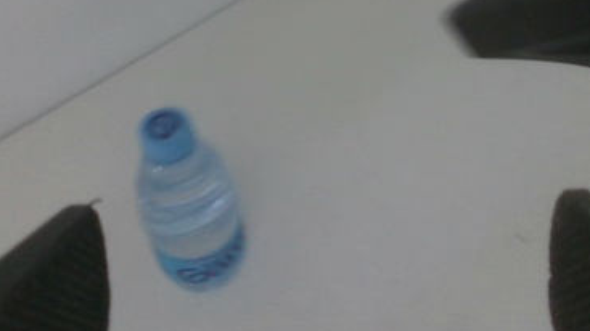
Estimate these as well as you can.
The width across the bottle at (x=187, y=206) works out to 62 mm.
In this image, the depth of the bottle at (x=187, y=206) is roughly 432 mm.
